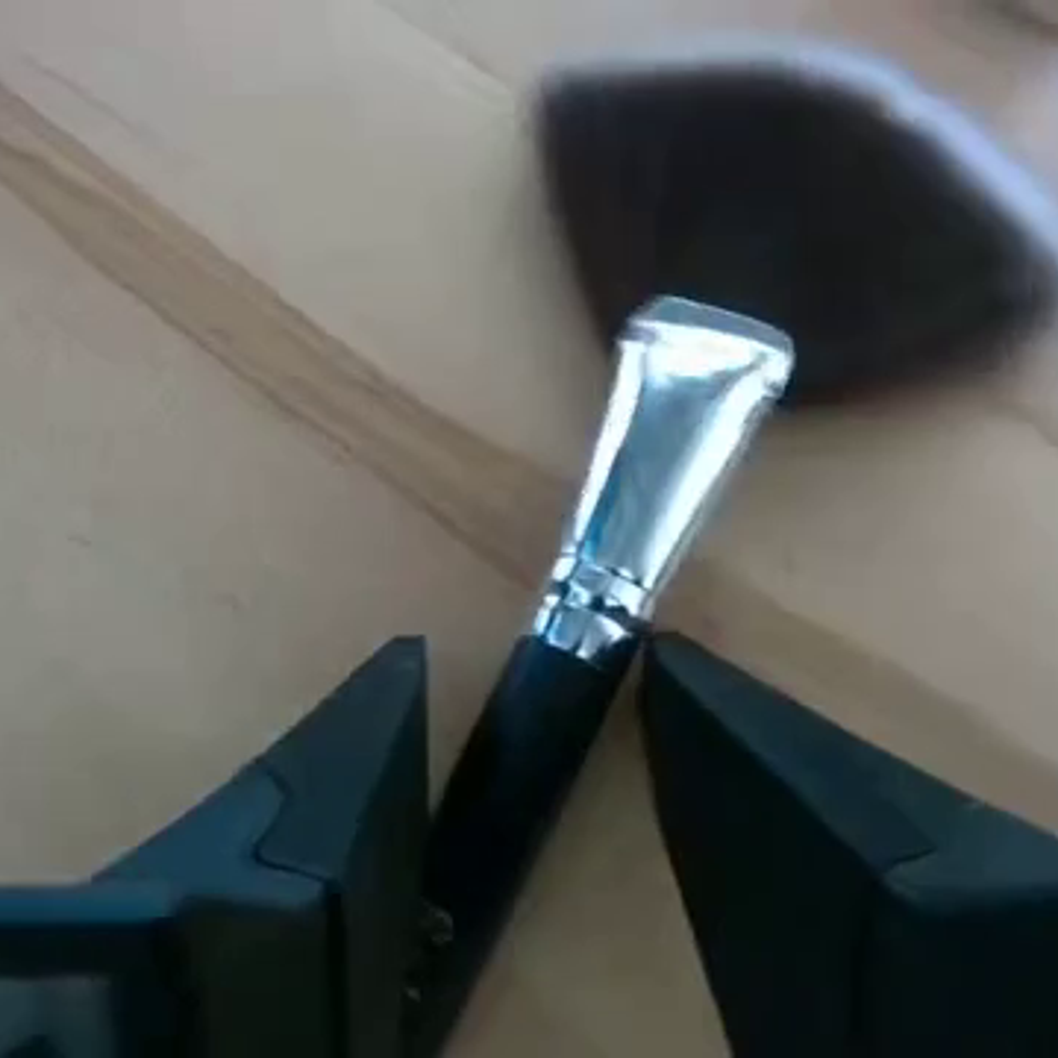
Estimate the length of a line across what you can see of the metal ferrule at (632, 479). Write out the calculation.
Physical size ≈ 4.0 cm
Endpoints: (542, 636), (731, 311)
Apparent size = √((731 - 542)² + (636 - 311)²) = 376 px
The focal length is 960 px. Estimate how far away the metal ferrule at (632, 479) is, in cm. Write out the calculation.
Depth = focal length · physical size / apparent size = 960 · 4.0 / 376 = 10.2 cm
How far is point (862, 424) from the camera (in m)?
0.106
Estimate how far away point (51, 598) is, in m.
0.110
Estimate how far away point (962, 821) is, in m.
0.065
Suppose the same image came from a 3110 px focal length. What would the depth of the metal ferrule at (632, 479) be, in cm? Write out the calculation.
Depth = focal length · physical size / apparent size = 3110 · 4.0 / 376 = 33.1 cm
